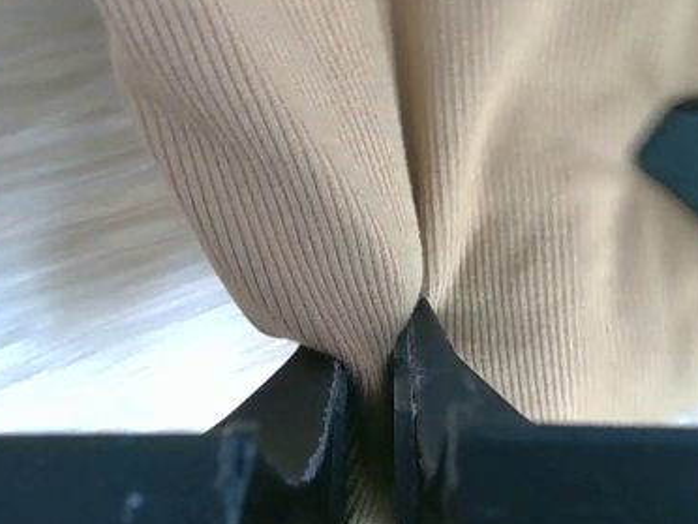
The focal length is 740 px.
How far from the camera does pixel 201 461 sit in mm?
34

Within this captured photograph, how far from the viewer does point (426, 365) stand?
0.10 metres

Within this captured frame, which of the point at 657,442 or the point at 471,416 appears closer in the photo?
the point at 657,442

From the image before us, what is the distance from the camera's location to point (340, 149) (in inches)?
4.30

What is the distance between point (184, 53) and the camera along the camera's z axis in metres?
0.10

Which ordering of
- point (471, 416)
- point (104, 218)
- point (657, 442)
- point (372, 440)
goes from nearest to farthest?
point (657, 442), point (471, 416), point (372, 440), point (104, 218)

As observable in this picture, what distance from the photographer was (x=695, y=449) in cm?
3.4

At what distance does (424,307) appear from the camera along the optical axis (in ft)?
0.44

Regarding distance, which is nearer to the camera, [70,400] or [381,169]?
[381,169]

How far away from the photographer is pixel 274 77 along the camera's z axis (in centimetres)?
10.3

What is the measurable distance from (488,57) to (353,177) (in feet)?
0.12

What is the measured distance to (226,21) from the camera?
0.332ft

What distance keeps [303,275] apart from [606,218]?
0.07 meters

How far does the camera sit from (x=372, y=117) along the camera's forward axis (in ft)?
0.38

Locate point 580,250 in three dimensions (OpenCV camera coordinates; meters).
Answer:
(0.044, -0.002, 0.139)

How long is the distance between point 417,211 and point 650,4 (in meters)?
0.06

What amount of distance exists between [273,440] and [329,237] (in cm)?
3.7

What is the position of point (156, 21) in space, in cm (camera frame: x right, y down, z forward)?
(-2.6, -3.3, 10.0)

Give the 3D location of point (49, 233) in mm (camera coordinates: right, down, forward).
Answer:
(-77, -7, 194)

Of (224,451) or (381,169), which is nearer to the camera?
(224,451)

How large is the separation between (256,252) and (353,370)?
2.2cm

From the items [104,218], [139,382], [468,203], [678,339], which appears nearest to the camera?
[468,203]
